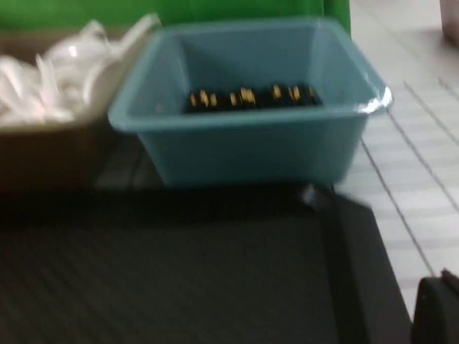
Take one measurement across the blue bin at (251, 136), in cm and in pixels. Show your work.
Actual size ≈ 23.1 cm
Edge pixels: (112, 104), (391, 101)
Size in the image = √((391 − 112)² + (104 − 101)²) = 279 px
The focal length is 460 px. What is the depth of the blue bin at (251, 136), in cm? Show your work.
Distance = focal length × actual size ÷ size in the image = 460 × 23.1 ÷ 279 = 38.1 cm
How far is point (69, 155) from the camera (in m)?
0.39
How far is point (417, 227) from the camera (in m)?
0.39
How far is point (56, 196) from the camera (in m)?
0.42
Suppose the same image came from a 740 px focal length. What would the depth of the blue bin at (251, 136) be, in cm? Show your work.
Distance = focal length × actual size ÷ size in the image = 740 × 23.1 ÷ 279 = 61.3 cm
